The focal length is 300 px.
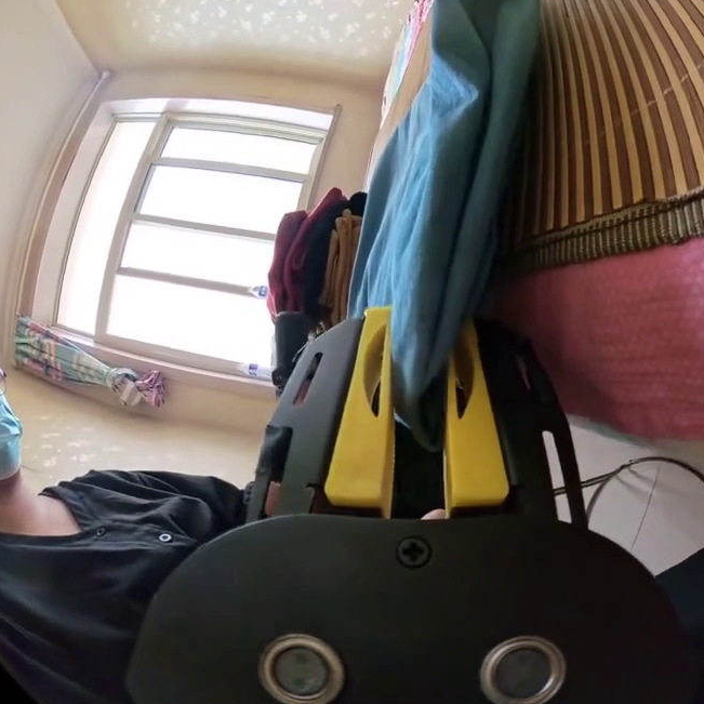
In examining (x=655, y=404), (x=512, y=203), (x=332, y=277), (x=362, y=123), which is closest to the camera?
(x=655, y=404)

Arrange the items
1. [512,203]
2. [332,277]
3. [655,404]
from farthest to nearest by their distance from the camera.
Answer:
[332,277] > [512,203] > [655,404]

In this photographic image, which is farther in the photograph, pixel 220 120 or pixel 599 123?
pixel 220 120

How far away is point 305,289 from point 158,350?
1.702m

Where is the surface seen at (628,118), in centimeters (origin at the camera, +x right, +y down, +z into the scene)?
(8.6, -7.5, 5.0)

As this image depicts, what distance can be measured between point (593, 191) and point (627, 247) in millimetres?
27

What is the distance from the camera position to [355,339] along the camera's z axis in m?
0.101

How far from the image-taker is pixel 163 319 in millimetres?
1848

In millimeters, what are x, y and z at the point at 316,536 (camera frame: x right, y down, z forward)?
(-8, 35, 52)

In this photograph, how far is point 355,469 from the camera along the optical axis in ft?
0.223

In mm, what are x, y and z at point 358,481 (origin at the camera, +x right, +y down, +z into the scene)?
(1, 29, 66)

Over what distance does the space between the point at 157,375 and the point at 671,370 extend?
2.023 m

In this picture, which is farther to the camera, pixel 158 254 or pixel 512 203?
pixel 158 254

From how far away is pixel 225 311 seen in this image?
6.076 feet

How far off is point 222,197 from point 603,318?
7.305ft

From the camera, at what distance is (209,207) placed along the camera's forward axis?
1.805 metres

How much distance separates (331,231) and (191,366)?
5.258ft

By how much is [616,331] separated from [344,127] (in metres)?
2.090

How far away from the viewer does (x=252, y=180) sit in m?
1.805

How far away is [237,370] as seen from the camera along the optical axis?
1821 mm

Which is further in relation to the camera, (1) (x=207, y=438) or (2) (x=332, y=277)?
(1) (x=207, y=438)

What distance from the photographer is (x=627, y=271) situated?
0.062 m

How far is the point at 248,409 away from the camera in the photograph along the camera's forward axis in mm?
1744
